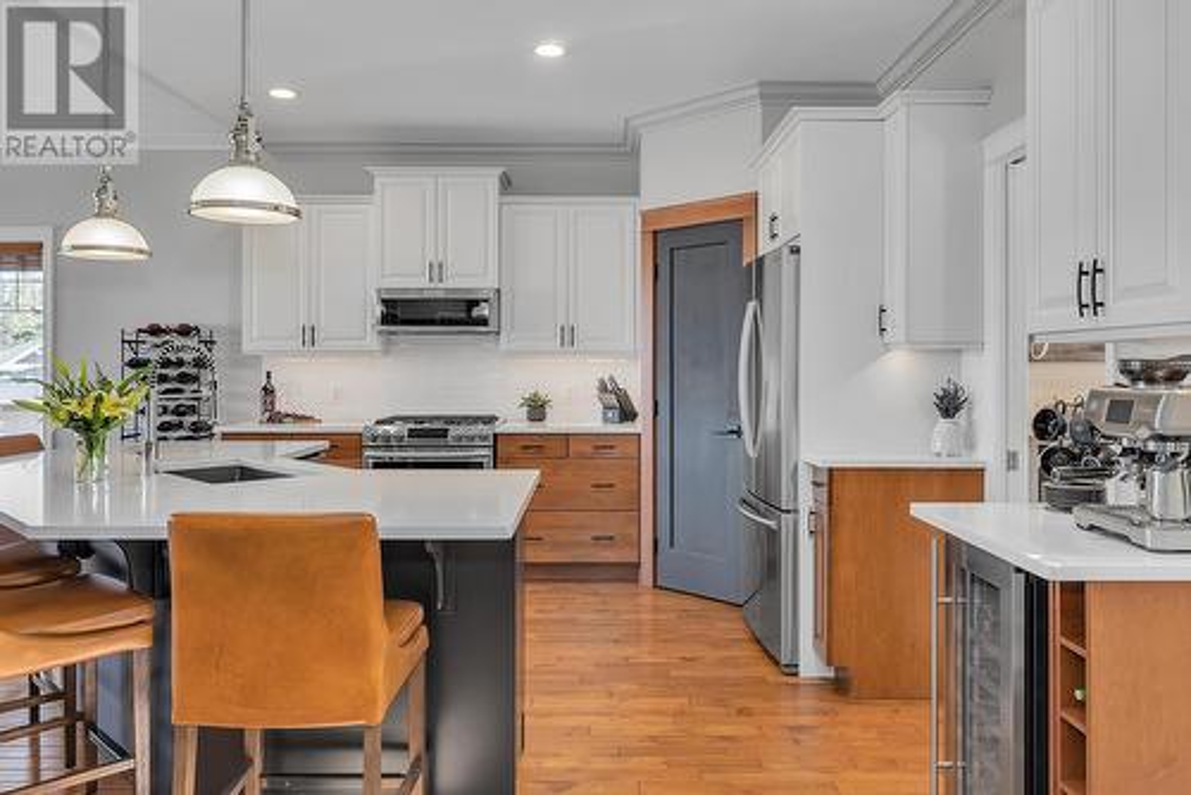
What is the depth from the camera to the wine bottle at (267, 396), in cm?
591.0
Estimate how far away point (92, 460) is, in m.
2.883
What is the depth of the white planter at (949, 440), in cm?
370.3
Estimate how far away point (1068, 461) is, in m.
2.344
